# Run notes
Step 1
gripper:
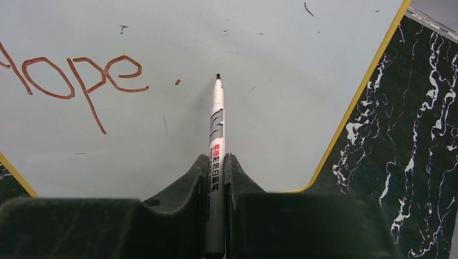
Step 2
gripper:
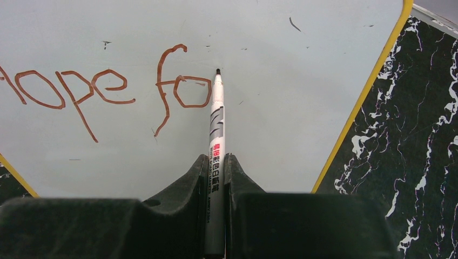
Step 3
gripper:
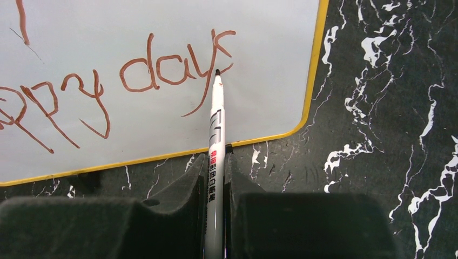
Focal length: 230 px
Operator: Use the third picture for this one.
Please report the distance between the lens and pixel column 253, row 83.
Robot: 0.191 m
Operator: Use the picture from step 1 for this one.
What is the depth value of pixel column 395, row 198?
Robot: 0.399 m
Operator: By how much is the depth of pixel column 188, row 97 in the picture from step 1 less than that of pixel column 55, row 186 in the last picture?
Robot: 0.058 m
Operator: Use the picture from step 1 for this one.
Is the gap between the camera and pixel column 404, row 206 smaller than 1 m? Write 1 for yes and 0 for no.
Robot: 1
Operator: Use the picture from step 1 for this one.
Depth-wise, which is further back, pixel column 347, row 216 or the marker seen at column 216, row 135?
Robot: the marker seen at column 216, row 135
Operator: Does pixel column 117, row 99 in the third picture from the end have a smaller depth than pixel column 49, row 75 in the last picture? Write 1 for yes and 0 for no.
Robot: 0
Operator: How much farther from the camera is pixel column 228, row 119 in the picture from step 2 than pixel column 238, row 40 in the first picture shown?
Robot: 0.039 m
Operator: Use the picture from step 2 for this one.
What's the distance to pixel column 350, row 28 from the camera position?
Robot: 0.171 m
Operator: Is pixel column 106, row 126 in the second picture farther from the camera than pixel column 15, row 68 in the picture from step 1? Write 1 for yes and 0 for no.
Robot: 1
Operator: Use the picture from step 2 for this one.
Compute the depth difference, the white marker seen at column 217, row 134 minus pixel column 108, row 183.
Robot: -0.120 m
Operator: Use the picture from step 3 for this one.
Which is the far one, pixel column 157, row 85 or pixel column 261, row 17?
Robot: pixel column 157, row 85
